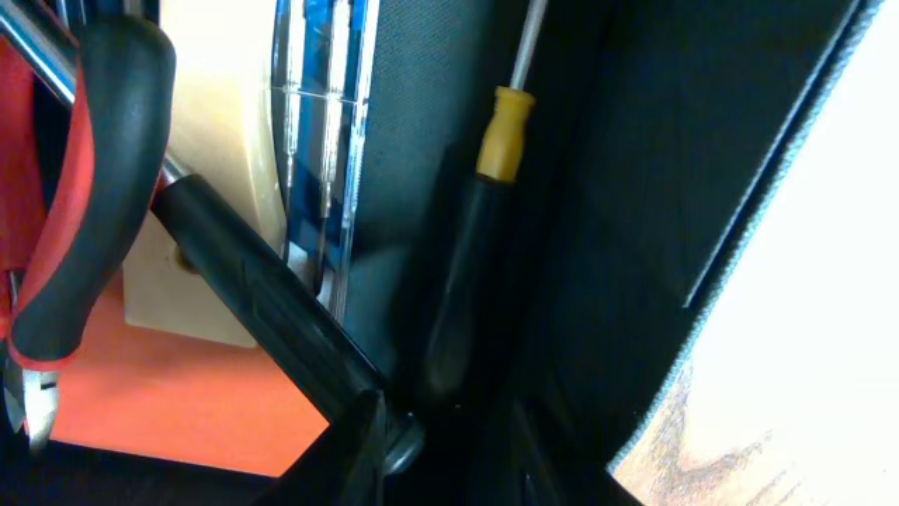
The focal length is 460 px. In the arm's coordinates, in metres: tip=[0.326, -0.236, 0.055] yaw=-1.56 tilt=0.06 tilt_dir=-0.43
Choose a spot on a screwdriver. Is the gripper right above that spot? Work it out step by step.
Screwdriver: at (451, 311)
Going straight down, the gripper lands at: (446, 321)
Offset right in the picture ≈ 0.002 m
Offset up in the picture ≈ 0.002 m
Picture right, in the arm's axes = (cos(yaw), sin(yaw)) = (cos(-1.56), sin(-1.56)) = (0.011, -1.000)
Picture up, in the arm's axes = (-sin(yaw), cos(yaw)) = (1.000, 0.011)
Move = offset right × picture right + offset up × picture up = 0.002 × (0.011, -1.000) + 0.002 × (1.000, 0.011) = (0.002, -0.002) m
Target = tip + move = (0.326, -0.236) + (0.002, -0.002) = (0.328, -0.238) m
Length of the move = √(0.002² + (-0.002)²) = 0.003 m
Lined up (within 0.02 m)? 0.003 < 0.02, so yes
